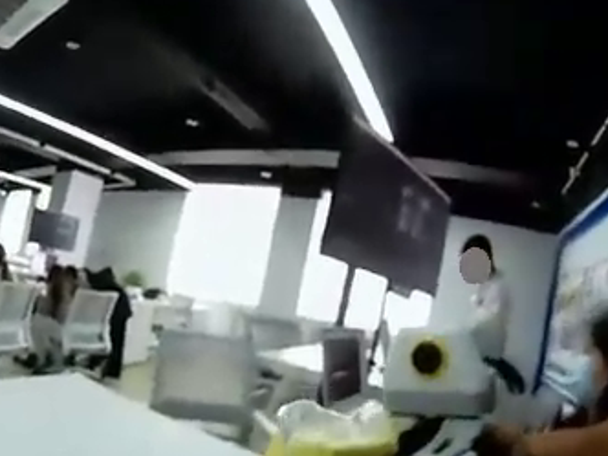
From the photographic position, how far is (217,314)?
461.0 centimetres

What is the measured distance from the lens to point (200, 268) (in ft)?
18.081

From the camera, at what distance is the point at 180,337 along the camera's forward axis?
1.612 metres

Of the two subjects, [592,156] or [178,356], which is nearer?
[178,356]

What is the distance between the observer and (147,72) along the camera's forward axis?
3.050 metres

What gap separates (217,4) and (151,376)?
3507 millimetres

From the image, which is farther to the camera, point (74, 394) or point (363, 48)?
point (363, 48)

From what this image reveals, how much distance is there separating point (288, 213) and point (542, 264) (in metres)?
3.385

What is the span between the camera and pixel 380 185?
96.8cm

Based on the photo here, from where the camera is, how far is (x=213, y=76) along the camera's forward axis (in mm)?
3129

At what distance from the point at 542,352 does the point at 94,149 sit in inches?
252.55

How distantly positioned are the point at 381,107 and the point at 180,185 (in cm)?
409.1

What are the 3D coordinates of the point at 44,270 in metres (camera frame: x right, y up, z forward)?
(-2.469, -0.300, 3.094)

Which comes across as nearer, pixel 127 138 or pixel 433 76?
pixel 433 76

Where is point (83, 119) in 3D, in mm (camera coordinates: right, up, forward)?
(-2590, 1394, 3977)

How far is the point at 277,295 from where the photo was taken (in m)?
5.108

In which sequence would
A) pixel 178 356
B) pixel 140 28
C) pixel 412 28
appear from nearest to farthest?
pixel 178 356 < pixel 412 28 < pixel 140 28

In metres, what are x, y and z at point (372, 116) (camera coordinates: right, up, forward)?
(0.483, 0.807, 2.667)

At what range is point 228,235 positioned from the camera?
554.7 cm

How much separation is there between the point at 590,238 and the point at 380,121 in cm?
209.4

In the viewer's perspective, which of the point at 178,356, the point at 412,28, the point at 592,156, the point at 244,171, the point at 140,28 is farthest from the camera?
the point at 244,171

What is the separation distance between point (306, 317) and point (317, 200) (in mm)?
1609

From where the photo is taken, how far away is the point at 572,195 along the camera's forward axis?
3.244 meters
